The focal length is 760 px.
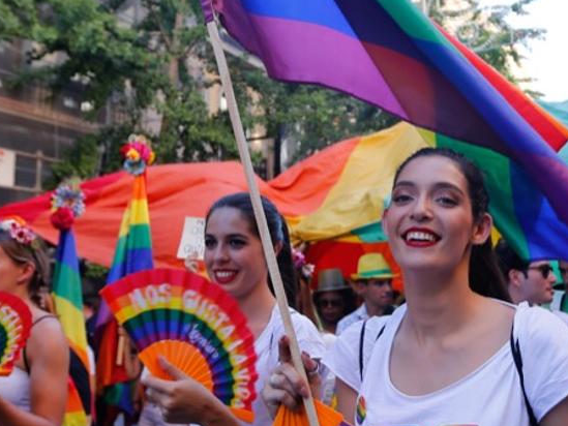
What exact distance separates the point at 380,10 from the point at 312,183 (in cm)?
465

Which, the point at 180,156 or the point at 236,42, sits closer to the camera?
the point at 236,42

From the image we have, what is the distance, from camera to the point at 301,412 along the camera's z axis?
1.86m

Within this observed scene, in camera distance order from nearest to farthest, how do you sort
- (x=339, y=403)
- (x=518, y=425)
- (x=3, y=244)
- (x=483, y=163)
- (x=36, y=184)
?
(x=518, y=425) < (x=339, y=403) < (x=483, y=163) < (x=3, y=244) < (x=36, y=184)

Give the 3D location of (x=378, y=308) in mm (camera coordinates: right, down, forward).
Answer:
(719, 719, 5704)

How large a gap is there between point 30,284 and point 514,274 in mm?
2541

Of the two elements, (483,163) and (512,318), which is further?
(483,163)

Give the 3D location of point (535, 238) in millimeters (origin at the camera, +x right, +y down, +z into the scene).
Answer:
(907, 92, 2650)

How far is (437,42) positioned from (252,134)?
13731mm

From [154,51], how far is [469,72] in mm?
13216

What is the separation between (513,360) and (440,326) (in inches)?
8.5

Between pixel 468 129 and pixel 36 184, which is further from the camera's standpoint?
pixel 36 184

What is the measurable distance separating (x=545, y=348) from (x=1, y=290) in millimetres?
2313

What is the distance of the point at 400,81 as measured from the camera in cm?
231

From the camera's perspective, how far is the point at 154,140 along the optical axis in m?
14.4

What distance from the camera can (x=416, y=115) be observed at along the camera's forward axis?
230 cm

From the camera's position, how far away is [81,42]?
1233 cm

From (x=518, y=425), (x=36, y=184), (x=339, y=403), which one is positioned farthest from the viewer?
(x=36, y=184)

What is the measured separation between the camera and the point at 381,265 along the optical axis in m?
5.73

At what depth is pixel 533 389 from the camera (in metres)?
1.66

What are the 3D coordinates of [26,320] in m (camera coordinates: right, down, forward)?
(-0.94, 0.40, 3.06)

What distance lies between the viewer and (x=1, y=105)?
45.7ft

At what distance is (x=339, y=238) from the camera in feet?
20.6
